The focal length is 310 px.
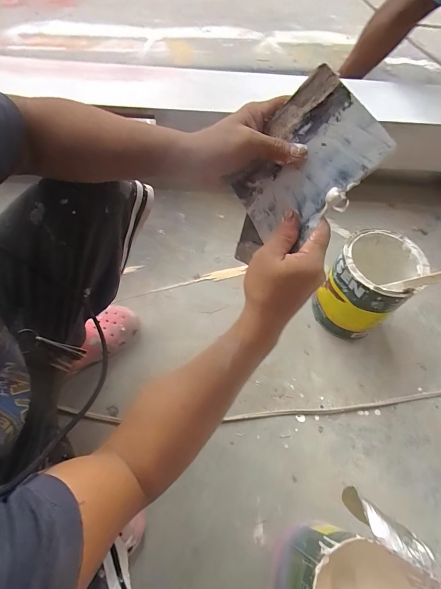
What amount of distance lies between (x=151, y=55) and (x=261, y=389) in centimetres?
189.0

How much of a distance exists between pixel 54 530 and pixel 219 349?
18.1 centimetres

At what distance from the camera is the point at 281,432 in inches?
25.27

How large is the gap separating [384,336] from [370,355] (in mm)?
65

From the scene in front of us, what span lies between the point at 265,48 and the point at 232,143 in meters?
1.819

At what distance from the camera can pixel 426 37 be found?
1.970 m

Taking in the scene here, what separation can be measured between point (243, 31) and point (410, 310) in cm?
179.1

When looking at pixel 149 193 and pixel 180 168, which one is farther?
pixel 149 193

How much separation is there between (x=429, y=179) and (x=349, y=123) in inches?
36.69

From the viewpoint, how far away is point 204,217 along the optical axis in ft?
3.036

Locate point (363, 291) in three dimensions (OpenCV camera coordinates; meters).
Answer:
(0.277, -0.006, 0.604)

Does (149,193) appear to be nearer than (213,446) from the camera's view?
Yes

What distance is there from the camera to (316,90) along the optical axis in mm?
275

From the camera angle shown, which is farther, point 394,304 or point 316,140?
point 394,304

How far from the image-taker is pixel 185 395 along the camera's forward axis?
12.17 inches

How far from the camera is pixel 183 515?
1.878 feet

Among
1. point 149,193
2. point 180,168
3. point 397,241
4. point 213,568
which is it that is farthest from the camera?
point 397,241

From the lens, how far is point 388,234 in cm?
65.9

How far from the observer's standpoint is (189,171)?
0.339 m

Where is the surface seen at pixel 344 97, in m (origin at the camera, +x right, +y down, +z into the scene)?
(0.107, -0.170, 0.270)

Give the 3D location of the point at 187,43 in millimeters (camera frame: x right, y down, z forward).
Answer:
(-170, -1307, 1632)

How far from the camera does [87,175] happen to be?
0.377 m

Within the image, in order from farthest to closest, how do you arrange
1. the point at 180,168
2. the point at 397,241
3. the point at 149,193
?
the point at 397,241 > the point at 149,193 > the point at 180,168
